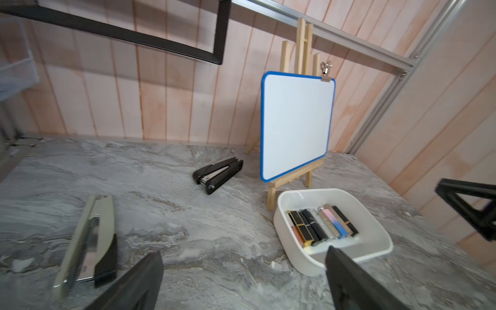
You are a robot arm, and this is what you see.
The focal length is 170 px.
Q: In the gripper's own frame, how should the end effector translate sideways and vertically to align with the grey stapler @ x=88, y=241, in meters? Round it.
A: Left 0.23 m, then down 0.14 m.
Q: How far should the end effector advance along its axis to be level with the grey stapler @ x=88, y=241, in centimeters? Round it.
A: 12 cm.
